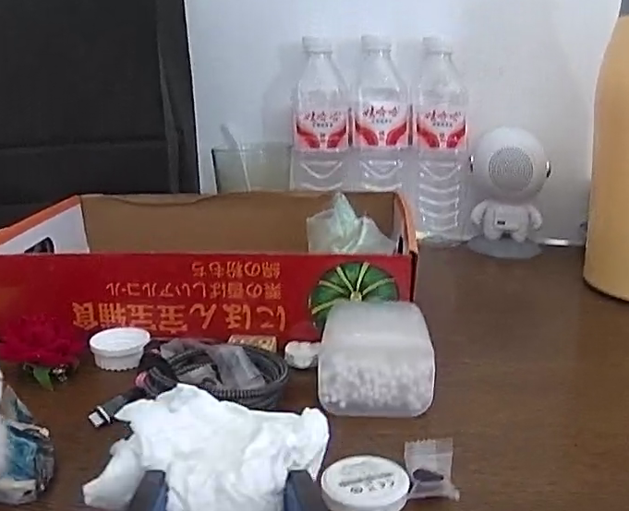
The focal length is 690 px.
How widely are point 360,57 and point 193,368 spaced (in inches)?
16.89

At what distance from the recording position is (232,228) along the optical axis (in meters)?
0.664

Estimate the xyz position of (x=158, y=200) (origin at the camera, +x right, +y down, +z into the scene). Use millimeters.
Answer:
(-152, -55, 664)

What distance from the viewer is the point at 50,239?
1.973 ft

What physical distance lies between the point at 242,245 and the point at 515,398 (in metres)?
0.346

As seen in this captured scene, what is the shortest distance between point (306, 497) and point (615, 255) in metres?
0.525

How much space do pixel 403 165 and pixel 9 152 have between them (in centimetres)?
41.7

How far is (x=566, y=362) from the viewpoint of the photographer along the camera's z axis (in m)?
0.445

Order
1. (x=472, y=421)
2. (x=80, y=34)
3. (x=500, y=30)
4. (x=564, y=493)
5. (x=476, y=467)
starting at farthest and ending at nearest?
(x=500, y=30), (x=80, y=34), (x=472, y=421), (x=476, y=467), (x=564, y=493)

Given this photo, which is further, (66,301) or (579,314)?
(579,314)

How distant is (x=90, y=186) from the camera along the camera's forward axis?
0.683 m

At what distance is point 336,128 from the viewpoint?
0.703m

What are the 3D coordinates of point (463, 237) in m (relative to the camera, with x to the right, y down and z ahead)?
(0.163, -0.021, 0.741)

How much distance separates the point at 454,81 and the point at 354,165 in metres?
0.141

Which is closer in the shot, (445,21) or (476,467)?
(476,467)

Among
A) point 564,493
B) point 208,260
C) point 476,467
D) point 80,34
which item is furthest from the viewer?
point 80,34

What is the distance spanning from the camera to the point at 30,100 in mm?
669

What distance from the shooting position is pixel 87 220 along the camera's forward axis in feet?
2.216

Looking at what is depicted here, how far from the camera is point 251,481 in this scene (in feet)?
0.418

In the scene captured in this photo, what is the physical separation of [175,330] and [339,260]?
0.124m

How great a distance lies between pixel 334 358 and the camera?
0.376 m

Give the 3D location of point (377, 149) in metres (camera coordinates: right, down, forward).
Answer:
(0.065, -0.109, 0.703)

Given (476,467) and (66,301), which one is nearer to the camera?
(476,467)
